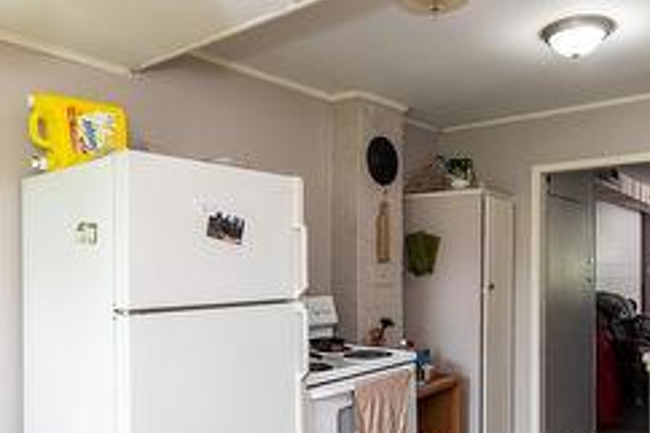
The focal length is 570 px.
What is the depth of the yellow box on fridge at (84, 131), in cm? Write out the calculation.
Endpoints: (27, 133), (129, 133)
Actual size ~ 38.0 cm
Size in pixels = 129 - 27 = 102 px
Depth = focal length * actual size / size in pixels = 570 * 38.0 / 102 = 212.4 cm
